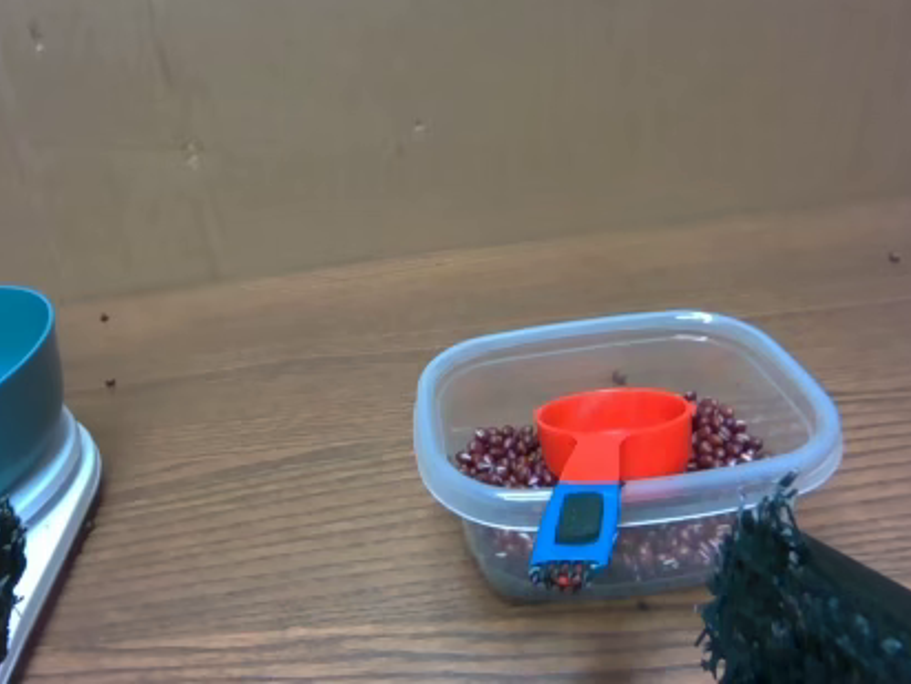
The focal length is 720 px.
Quick check: is the bowl at pixel (679, 350) less than 9.5 cm wide?
=> no
If you use the bowl at pixel (679, 350) as a reference, is the scale at pixel (56, 492) on the left or the right in the photo?
=> left
To head to the scale at pixel (56, 492), should the bowl at pixel (679, 350) move down or up in the image?
=> down
